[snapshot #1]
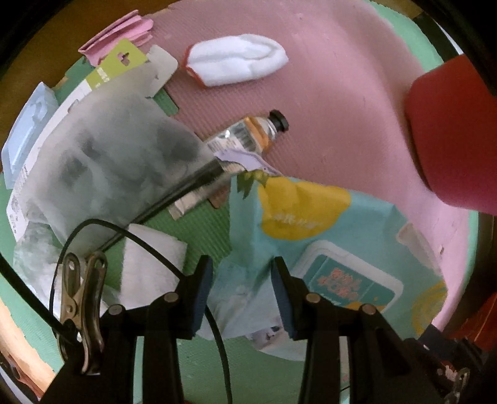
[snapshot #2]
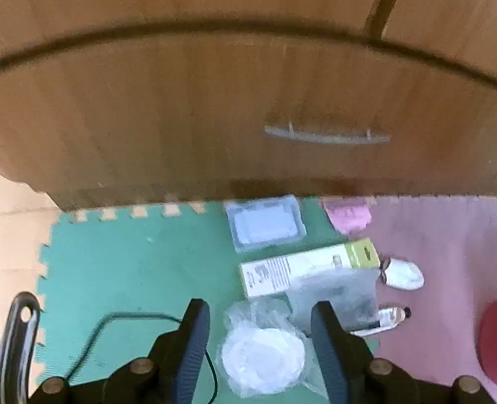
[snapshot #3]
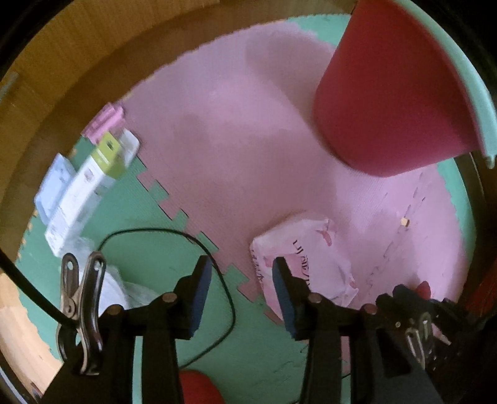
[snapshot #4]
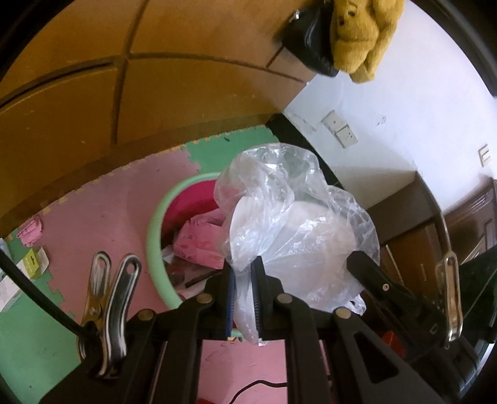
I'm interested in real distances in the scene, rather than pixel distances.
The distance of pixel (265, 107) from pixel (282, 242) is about 72.0 cm.
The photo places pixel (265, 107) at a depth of 70.2 cm.
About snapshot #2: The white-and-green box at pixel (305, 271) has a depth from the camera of 43.7 cm.
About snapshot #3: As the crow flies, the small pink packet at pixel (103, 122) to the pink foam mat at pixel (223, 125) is 20.9 cm.
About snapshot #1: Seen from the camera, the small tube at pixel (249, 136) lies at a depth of 13.2 cm.
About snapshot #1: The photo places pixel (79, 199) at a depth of 10.4 cm.
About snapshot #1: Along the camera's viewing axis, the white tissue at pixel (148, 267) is 13.2 cm out.
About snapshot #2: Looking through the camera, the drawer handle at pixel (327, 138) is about 32.7 cm away.
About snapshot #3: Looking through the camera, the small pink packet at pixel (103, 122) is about 23.5 cm away.
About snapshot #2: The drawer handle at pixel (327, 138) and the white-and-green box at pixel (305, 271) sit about 20.5 cm from each other.
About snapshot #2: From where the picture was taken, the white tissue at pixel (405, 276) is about 46.0 cm away.
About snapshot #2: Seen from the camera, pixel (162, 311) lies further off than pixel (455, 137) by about 7.7 cm.
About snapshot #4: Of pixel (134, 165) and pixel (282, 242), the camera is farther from pixel (134, 165).
